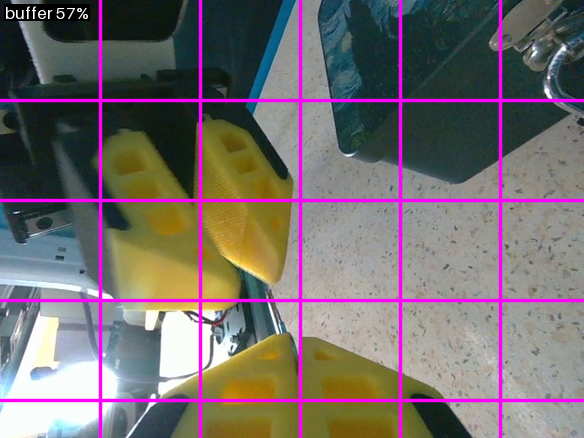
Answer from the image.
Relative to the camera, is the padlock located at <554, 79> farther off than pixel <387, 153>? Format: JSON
{"estimate": false}
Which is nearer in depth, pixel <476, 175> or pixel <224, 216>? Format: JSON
{"estimate": "pixel <224, 216>"}
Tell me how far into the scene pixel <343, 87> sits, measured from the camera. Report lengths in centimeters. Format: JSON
{"estimate_cm": 18.2}
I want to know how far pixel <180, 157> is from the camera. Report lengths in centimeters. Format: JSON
{"estimate_cm": 14.7}
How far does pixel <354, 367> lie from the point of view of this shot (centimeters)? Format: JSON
{"estimate_cm": 7.3}
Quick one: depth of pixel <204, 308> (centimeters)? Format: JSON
{"estimate_cm": 11.2}
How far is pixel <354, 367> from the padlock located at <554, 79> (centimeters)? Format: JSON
{"estimate_cm": 12.0}
